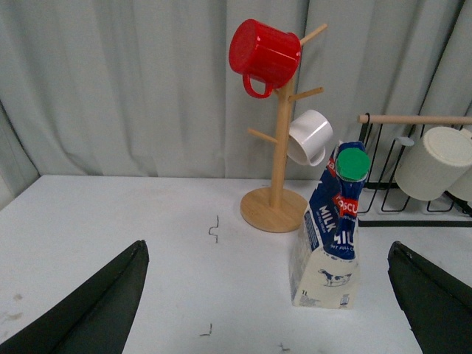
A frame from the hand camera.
How far apart are the jaw tips and the milk located at (330, 233)? Reply in plain English.
I estimate 23.1 centimeters.

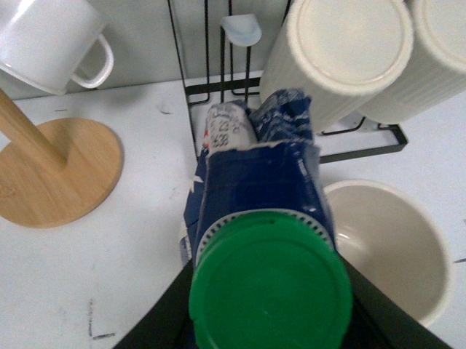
How far apart are the jaw tips and the wooden stand located at (54, 170)? Reply in plain English.
I estimate 25.2 centimeters.

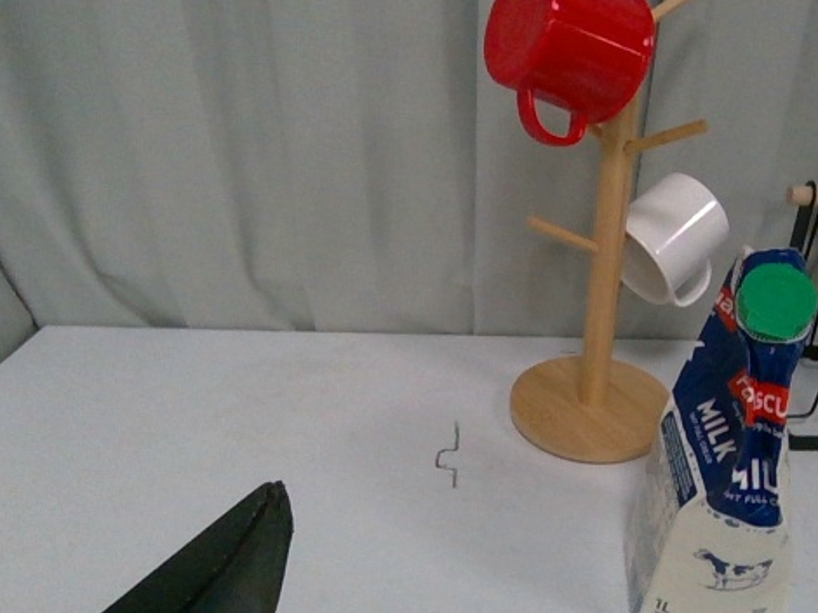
How far apart are the jaw tips and the milk carton located at (724, 472)? Reply in plain English.
I estimate 22.3 centimeters.

